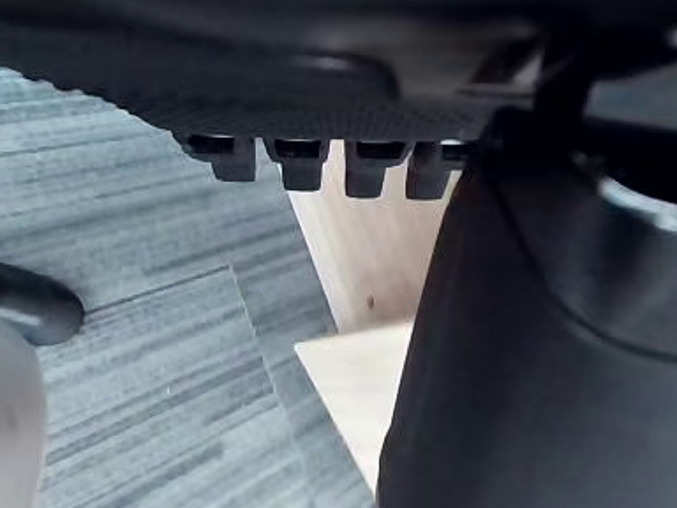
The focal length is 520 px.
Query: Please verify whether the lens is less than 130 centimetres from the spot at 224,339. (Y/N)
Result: Y
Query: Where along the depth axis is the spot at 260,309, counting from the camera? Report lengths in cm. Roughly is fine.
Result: Close to 67 centimetres.
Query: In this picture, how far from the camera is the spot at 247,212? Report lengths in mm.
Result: I'd estimate 677 millimetres.
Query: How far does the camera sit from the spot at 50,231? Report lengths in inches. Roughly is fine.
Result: It's about 22 inches away.
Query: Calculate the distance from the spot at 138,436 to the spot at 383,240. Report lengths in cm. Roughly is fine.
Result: Approximately 37 centimetres.
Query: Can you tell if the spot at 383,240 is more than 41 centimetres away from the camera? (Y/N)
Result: Y
